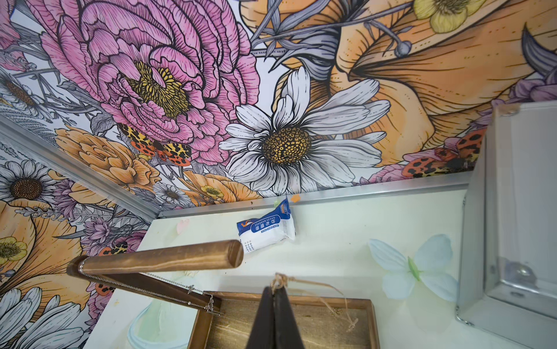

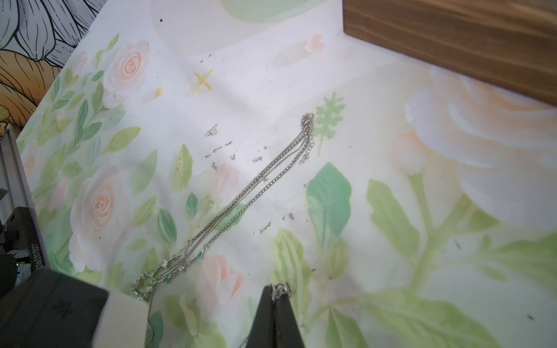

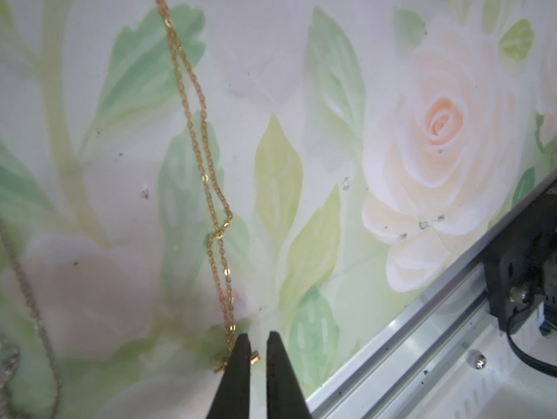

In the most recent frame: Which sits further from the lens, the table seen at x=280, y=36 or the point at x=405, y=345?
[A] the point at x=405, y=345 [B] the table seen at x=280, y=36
A
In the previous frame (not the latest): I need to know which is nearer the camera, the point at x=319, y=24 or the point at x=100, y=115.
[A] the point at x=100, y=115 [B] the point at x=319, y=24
B
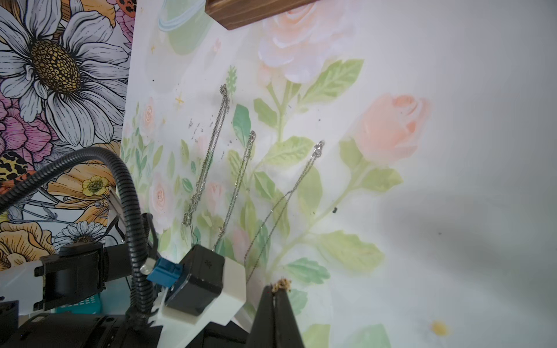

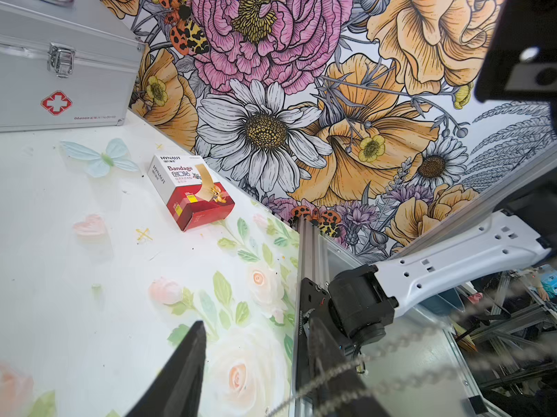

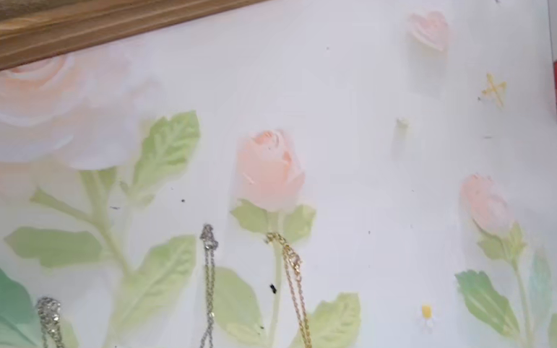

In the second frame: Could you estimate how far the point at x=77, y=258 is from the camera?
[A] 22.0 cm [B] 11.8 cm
A
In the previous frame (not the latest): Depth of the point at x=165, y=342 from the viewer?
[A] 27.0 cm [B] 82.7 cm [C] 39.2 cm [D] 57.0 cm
A
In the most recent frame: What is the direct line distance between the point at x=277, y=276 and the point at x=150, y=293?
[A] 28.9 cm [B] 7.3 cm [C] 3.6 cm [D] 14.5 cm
B
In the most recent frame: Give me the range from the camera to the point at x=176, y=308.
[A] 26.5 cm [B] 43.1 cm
A
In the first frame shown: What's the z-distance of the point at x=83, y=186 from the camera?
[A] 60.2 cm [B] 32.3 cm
A
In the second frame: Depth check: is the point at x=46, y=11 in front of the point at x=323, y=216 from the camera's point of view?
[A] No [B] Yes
A
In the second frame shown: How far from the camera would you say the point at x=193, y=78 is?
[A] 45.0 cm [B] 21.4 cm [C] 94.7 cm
B
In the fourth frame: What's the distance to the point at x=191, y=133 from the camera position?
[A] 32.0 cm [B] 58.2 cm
A
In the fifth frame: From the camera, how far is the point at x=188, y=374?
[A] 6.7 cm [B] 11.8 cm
A
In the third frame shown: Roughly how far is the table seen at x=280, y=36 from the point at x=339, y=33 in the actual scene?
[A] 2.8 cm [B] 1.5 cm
A
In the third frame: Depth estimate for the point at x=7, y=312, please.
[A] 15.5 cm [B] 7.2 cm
B
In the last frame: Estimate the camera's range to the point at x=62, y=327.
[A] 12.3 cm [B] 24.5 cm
B
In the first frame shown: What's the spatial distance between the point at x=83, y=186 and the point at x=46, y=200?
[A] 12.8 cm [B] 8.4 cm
B
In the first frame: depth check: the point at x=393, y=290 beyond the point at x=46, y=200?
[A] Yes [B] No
B
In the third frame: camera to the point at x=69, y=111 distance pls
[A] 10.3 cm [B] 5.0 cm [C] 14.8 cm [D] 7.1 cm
D
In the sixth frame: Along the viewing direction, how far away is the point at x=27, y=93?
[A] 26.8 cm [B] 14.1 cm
A
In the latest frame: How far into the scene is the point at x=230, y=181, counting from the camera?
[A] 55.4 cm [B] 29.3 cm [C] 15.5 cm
B
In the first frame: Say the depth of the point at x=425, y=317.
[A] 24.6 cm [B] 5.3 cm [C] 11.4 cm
A
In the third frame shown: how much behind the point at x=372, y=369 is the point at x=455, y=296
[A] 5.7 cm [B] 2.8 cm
B
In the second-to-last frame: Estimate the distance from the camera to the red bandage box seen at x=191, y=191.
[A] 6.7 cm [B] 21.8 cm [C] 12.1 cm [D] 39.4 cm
D
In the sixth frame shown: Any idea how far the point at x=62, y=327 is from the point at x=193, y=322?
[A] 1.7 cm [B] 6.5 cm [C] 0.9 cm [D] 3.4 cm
B
